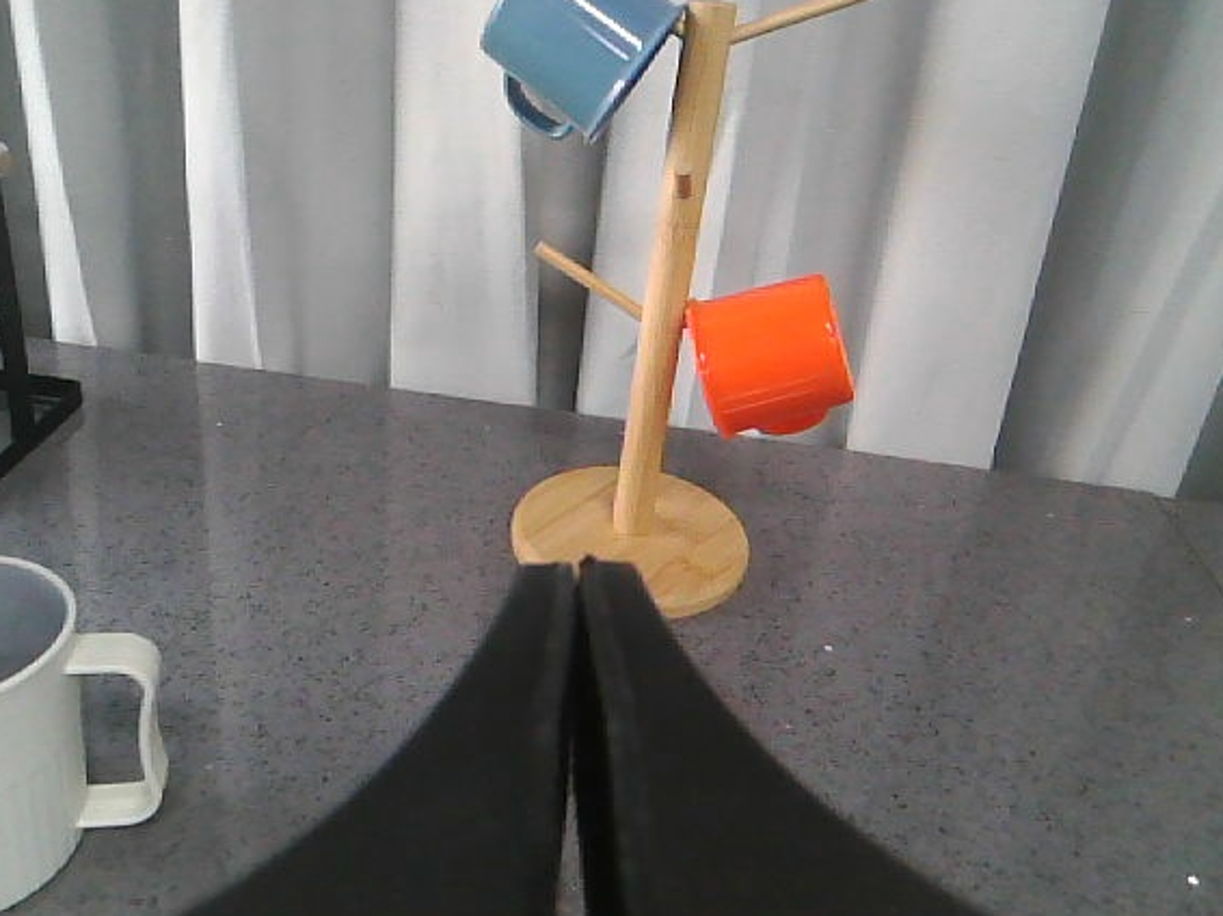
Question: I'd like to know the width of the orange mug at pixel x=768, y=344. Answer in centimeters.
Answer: About 6.7cm

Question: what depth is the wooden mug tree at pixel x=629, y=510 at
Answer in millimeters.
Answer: About 573mm

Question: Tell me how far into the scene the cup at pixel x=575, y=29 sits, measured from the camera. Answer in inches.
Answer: About 17.6in

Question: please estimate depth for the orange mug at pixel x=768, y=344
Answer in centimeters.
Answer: About 50.0cm

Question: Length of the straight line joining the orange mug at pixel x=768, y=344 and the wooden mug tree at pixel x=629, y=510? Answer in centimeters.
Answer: About 12.9cm

